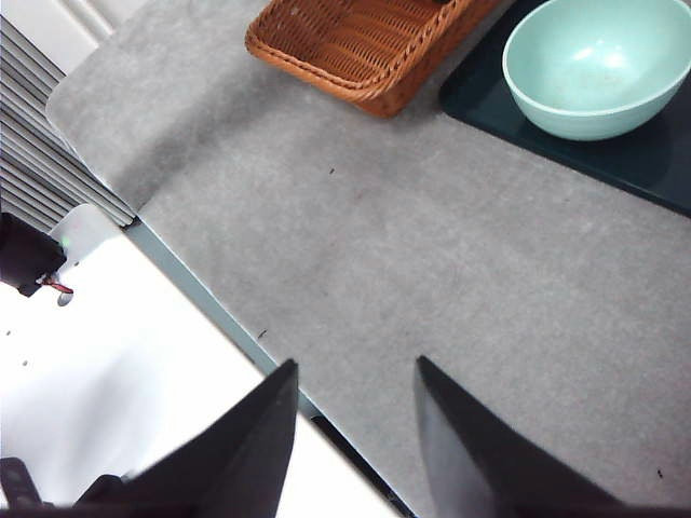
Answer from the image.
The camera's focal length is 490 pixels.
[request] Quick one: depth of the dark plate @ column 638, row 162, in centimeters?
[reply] Approximately 33.7 cm.
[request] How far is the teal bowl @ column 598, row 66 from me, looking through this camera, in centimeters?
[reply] Approximately 37.7 cm.
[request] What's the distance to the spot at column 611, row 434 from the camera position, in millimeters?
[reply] Approximately 273 mm.
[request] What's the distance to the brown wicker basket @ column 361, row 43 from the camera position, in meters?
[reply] Approximately 0.491 m.
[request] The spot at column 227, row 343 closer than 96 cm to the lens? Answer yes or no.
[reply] Yes.
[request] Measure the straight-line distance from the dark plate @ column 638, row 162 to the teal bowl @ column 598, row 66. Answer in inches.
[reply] Approximately 3.6 in.
